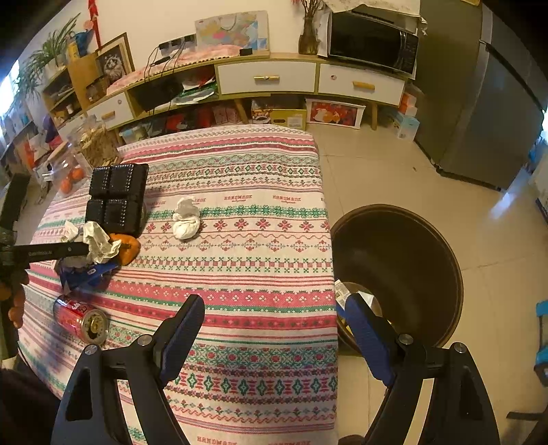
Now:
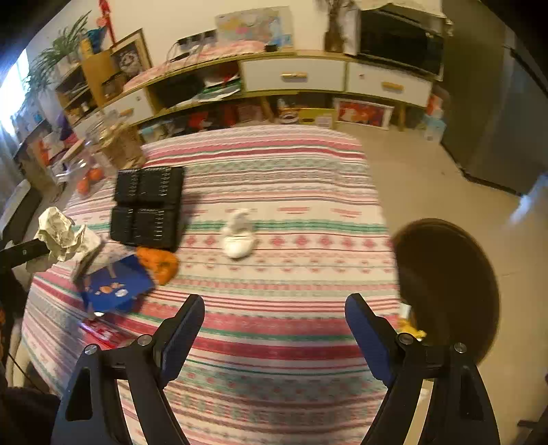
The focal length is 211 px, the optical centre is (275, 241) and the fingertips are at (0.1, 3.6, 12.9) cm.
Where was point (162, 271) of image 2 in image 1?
[125, 252]
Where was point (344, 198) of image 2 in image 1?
[287, 186]
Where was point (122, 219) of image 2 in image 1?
[95, 210]
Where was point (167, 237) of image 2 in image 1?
[130, 224]
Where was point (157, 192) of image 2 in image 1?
[123, 186]
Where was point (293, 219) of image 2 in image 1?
[236, 206]
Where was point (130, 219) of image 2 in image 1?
[101, 210]
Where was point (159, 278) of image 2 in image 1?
[122, 259]
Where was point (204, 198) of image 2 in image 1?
[165, 191]
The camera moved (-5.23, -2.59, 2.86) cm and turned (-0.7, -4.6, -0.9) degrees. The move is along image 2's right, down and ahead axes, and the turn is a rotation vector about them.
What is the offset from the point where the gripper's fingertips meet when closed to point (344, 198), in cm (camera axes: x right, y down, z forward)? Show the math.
In image 1: (287, 186)
Lens distortion: too large to triangulate
Depth ≈ 28.2 cm
Right of the camera ≈ 9.7 cm
Down from the camera ≈ -6.1 cm
Offset = (right, down, depth) − fingertips = (9.7, -6.1, 28.2) − (0.1, 3.6, 12.9) = (9.6, -9.7, 15.3) cm
Is that point where the fingertips would close? no
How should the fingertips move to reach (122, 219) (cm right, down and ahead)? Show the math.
In image 1: (95, 210)
Lens distortion: too large to triangulate
Depth ≈ 22.2 cm
Right of the camera ≈ -19.9 cm
Down from the camera ≈ -2.9 cm
Offset = (right, down, depth) − fingertips = (-19.9, -2.9, 22.2) − (0.1, 3.6, 12.9) = (-20.0, -6.5, 9.3) cm
Is that point where the fingertips would close? no
